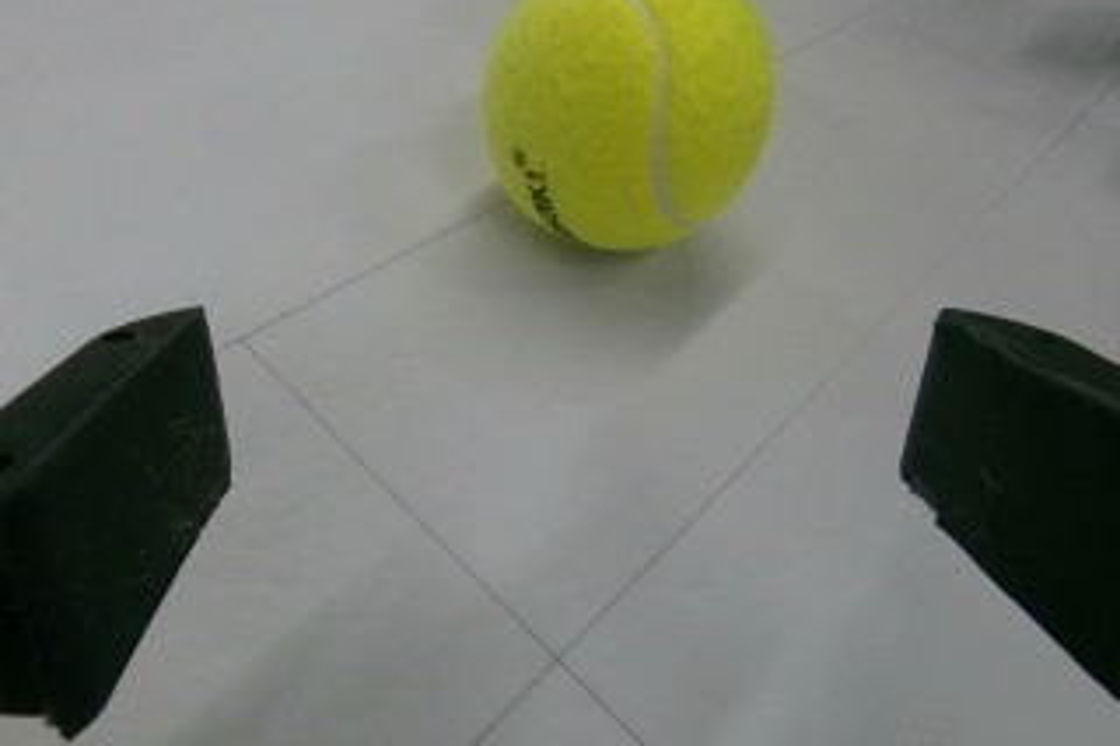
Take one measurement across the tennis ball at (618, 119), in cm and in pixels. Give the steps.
Real span ≈ 6.1 cm
Edges: (484, 119), (768, 119)
Span in the image = 768 - 484 = 284 px
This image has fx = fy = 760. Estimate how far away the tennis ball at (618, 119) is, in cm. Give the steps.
Depth = focal length · real span / span in the image = 760 · 6.1 / 284 = 16.3 cm
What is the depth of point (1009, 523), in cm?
7.9
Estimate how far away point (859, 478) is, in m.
0.163
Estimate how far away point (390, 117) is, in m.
0.216
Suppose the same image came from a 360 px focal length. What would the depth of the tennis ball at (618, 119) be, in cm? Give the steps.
Depth = focal length · real span / span in the image = 360 · 6.1 / 284 = 7.7 cm
